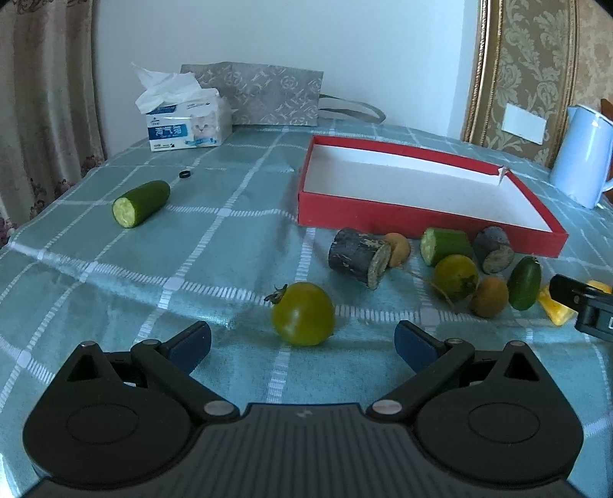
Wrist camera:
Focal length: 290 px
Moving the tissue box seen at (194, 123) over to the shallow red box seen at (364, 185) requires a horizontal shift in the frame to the right.
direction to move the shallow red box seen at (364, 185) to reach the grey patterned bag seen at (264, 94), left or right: left
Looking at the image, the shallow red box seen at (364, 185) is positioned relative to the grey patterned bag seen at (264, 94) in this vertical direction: down.
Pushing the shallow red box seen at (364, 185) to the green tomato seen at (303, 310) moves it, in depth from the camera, closer
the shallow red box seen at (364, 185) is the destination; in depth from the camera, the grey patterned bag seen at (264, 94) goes closer
